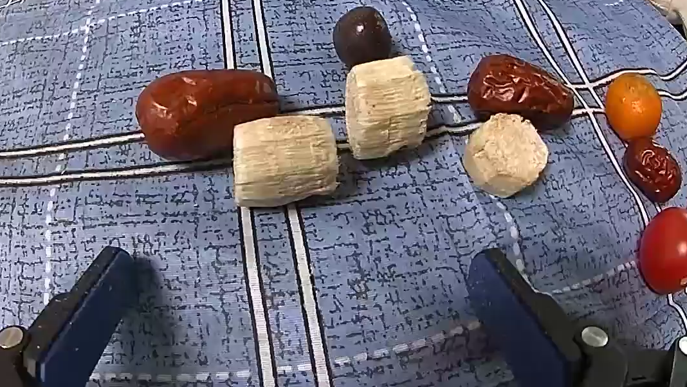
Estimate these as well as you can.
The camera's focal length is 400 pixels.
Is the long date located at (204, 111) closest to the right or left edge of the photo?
left
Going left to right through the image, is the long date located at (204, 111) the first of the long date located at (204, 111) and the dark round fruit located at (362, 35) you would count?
yes
